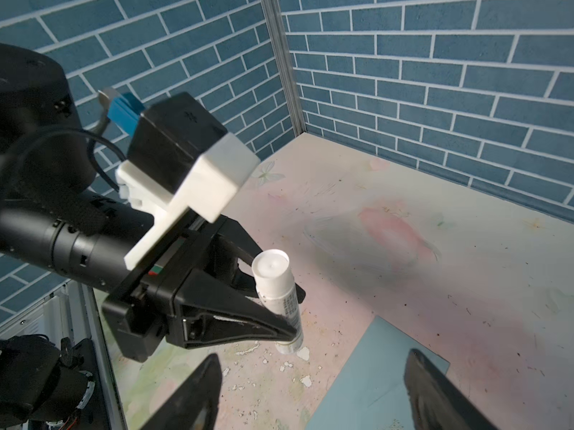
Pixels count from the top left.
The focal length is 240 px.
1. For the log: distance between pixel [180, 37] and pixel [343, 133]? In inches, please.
18 in
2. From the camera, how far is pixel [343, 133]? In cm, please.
Its depth is about 74 cm.
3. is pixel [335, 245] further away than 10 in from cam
Yes
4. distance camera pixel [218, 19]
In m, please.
The camera is 0.62 m from pixel [218, 19].
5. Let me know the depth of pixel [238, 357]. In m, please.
The depth is 0.39 m.
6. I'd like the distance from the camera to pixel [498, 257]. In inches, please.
Pixel [498, 257] sits about 15 in away.
